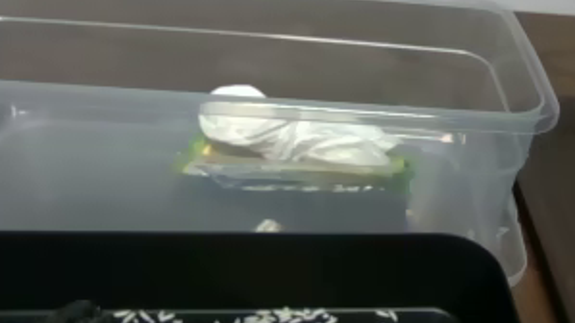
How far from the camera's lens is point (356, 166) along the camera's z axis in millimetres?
275

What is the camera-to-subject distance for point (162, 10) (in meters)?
0.374

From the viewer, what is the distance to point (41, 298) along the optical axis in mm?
295

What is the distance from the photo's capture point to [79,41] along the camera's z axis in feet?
1.272

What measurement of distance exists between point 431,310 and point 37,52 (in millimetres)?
273

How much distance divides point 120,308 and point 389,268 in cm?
12.1

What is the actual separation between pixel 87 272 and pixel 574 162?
0.292 m

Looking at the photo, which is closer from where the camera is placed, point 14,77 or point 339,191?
point 339,191

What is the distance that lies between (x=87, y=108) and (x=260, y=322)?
119 mm

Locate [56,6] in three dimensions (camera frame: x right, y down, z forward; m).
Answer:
(-0.132, -0.090, 0.377)

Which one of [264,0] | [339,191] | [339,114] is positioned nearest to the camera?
[339,114]

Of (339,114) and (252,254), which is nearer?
(339,114)

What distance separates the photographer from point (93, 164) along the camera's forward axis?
0.948 feet

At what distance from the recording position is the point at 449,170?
27.4 centimetres

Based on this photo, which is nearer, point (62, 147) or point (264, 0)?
point (62, 147)

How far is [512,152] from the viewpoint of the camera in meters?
0.267

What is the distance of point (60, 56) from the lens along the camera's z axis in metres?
0.394

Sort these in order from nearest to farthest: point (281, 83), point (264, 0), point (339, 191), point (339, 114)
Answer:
point (339, 114)
point (339, 191)
point (264, 0)
point (281, 83)

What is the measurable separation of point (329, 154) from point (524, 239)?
0.135 metres

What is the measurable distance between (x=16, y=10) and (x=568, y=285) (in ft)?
1.118

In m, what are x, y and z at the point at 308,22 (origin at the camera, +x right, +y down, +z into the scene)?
(0.013, -0.083, 0.368)

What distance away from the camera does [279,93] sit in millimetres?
395

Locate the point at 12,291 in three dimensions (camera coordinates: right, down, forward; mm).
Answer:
(-116, 55, 293)
